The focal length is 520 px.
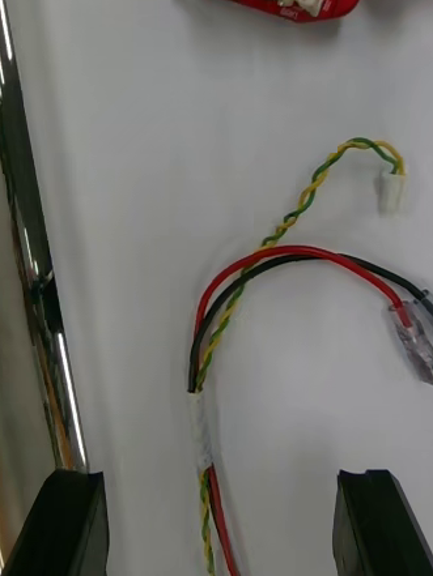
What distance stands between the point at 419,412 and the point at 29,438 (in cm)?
10.3

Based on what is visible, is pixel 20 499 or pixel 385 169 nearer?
pixel 385 169

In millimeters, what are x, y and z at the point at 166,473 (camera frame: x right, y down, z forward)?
(-15, 54, 157)

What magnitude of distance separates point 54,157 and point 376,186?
8.0cm

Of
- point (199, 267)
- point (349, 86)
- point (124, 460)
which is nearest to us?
point (349, 86)

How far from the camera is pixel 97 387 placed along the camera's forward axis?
0.152m

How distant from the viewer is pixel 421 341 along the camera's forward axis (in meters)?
0.128

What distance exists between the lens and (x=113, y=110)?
12.3 centimetres

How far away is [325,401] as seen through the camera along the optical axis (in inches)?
5.51

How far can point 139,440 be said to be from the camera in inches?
6.12

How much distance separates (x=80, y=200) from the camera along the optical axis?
0.436ft

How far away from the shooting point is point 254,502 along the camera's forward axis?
0.155m

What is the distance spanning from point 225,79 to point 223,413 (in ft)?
0.291

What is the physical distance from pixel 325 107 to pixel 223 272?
0.153 ft

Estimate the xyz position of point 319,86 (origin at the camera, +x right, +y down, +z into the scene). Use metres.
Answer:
(0.023, -0.046, 0.113)

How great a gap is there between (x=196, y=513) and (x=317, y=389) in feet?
0.184

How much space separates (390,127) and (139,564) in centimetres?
15.1

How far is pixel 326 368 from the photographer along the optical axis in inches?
5.39

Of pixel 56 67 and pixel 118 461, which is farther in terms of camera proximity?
pixel 118 461

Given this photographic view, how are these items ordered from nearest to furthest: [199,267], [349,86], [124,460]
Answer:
[349,86] → [199,267] → [124,460]

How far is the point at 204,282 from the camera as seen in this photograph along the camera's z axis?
0.135 metres

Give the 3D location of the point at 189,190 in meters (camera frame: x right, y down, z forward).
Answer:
(-0.007, -0.024, 0.127)
